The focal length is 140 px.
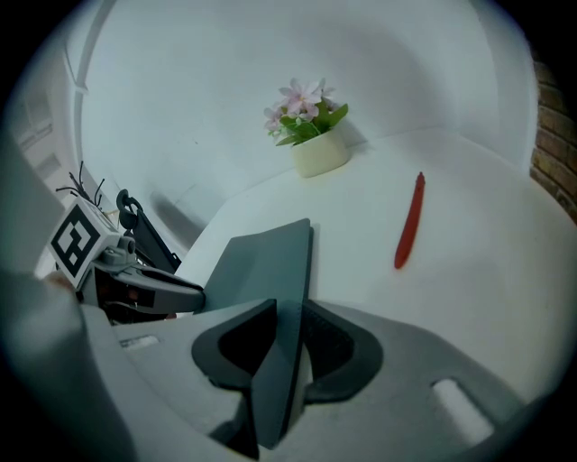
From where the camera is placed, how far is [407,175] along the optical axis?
6.40 inches

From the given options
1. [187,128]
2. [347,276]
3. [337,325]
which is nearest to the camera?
[337,325]

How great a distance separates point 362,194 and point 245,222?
9.56 inches

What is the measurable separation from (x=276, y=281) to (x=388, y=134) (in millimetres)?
478

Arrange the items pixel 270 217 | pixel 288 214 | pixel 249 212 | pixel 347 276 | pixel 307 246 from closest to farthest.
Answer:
pixel 347 276 < pixel 307 246 < pixel 288 214 < pixel 270 217 < pixel 249 212

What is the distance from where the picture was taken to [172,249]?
1.156m

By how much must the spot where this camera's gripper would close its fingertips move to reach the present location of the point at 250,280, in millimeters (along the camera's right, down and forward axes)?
(-38, 2, 39)

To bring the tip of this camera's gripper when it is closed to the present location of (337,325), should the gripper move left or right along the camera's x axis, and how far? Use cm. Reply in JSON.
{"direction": "right", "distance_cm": 3.3}

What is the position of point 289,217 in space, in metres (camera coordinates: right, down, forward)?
(-0.001, -0.024, 0.230)

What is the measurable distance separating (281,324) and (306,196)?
0.212 meters

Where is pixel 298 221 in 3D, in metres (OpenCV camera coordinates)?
(0.011, -0.012, 0.168)

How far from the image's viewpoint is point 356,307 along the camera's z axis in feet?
0.310

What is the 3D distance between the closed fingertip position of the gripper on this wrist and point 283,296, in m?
0.017

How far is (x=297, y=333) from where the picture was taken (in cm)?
10.1

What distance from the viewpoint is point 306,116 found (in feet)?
0.697

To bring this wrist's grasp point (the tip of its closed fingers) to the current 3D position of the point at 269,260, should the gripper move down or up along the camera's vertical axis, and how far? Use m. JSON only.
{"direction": "up", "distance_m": 0.020}

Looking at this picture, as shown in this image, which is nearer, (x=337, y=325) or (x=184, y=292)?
(x=337, y=325)

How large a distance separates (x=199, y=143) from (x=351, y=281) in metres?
0.624

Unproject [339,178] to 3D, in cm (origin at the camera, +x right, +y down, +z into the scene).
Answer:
(9.5, -10.3, 24.6)

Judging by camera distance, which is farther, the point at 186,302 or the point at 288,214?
the point at 288,214

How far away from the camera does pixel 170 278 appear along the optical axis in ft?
0.515

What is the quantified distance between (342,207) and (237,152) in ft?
1.395

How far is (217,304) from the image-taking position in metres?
0.141

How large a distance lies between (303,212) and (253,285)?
13.5cm

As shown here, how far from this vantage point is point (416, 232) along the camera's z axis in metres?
0.106

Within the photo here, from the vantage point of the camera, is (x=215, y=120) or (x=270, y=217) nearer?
(x=270, y=217)

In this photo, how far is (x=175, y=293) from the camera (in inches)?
4.42
